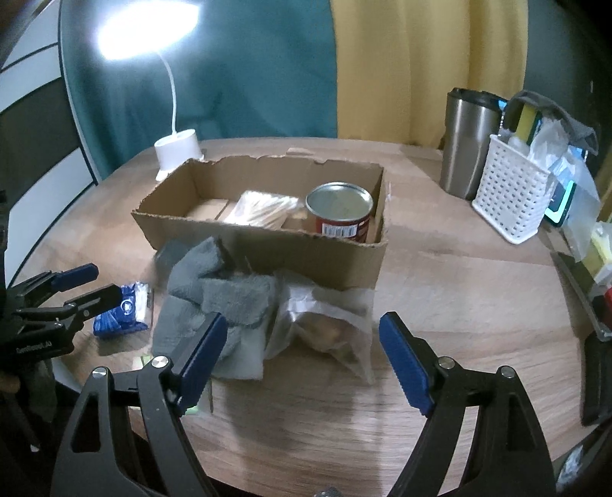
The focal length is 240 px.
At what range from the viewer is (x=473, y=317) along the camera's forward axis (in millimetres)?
168

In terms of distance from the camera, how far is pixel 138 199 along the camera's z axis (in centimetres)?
35.7

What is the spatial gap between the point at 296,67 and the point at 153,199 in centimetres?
38.3

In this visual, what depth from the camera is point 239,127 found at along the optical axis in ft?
1.684

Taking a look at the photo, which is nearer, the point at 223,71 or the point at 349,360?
the point at 349,360

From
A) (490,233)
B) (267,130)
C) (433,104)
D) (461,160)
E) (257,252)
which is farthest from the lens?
(267,130)

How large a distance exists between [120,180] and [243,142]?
33.7cm

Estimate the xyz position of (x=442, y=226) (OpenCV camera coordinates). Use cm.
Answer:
(17.5, -3.0, 25.8)

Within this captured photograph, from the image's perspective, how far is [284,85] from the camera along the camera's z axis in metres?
0.415

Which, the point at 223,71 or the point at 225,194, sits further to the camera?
the point at 223,71

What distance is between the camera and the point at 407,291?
198mm

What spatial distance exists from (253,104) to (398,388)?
0.572 meters

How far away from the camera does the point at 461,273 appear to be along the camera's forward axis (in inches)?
8.06

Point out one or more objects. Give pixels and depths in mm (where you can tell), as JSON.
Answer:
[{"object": "steel tumbler", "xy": [469, 143], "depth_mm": 240}, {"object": "white perforated basket", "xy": [511, 191]}, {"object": "blue tissue pack", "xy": [122, 310]}, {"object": "red can", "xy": [339, 214], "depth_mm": 176}, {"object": "torn cardboard box", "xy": [306, 252], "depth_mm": 172}]

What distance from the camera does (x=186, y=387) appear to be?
62 mm

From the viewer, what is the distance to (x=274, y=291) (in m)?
0.164

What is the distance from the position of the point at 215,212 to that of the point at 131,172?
0.410 m

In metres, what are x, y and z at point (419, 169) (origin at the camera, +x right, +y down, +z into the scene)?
(0.206, -0.144, 0.368)
